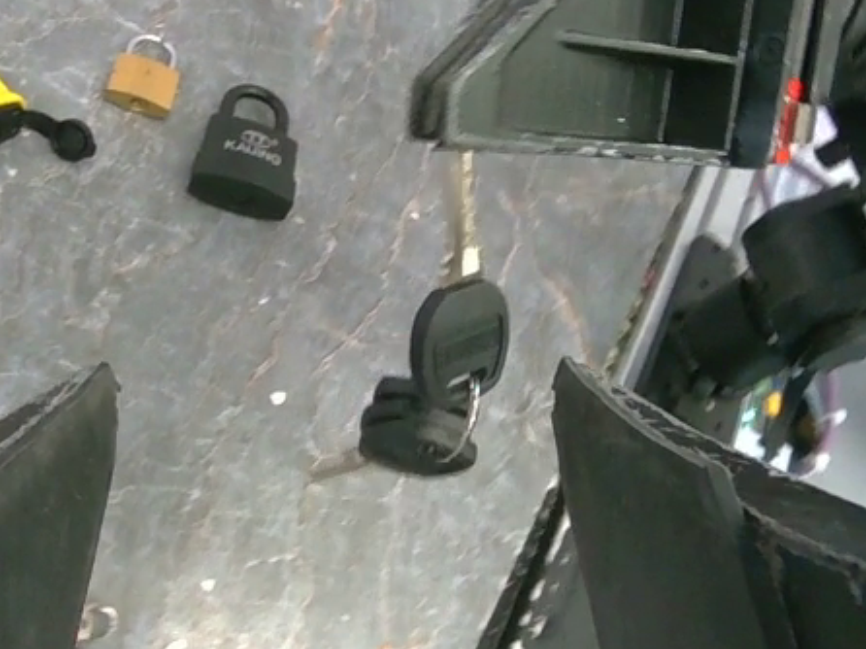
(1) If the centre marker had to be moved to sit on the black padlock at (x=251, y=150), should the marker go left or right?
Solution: left
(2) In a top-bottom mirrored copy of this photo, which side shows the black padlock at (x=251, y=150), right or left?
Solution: left
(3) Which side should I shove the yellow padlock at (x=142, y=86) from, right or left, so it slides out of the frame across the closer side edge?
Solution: right
